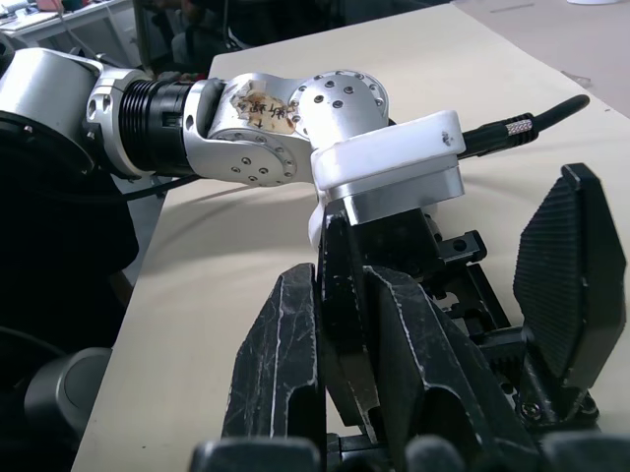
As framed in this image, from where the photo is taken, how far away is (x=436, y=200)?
131 millimetres

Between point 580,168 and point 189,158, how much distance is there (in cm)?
20.7

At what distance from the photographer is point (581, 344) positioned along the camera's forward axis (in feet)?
0.276

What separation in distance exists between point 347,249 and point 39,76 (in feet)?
0.798

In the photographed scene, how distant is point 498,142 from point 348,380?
0.106m

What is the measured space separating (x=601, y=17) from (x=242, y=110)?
450mm

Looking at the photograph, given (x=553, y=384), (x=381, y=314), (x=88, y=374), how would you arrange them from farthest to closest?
(x=88, y=374), (x=553, y=384), (x=381, y=314)

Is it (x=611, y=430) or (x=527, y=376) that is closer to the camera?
(x=527, y=376)

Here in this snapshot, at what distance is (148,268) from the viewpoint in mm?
278

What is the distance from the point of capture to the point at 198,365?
0.210 metres

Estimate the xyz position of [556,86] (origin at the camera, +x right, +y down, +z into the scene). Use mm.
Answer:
(213, -131, 342)

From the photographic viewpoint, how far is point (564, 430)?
108mm

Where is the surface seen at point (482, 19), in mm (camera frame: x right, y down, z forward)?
(218, -282, 506)

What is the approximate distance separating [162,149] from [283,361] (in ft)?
0.693

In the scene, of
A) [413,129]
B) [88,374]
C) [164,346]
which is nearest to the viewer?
[413,129]

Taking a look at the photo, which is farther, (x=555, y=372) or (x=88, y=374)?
(x=88, y=374)

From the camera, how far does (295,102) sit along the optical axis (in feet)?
0.714

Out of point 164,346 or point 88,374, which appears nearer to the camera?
point 164,346

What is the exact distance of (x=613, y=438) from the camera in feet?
0.154

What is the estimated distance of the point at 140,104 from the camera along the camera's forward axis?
9.10 inches

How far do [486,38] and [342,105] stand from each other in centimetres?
34.8

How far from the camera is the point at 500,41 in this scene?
0.439m

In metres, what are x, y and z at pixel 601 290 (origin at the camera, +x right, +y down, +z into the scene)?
(0.057, 0.012, 0.077)
